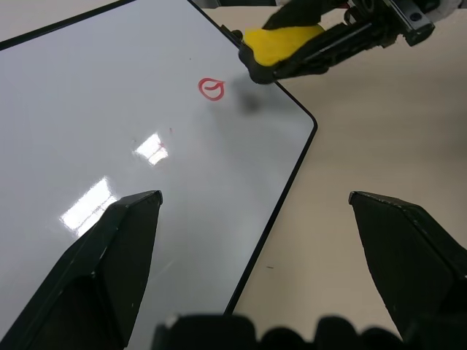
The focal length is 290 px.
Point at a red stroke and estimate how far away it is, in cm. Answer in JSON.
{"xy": [217, 84], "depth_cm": 24.2}
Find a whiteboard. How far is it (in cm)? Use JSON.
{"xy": [112, 116], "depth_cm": 18.0}
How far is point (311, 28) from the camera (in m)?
0.207
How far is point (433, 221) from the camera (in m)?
0.071
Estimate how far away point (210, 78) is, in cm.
24.1
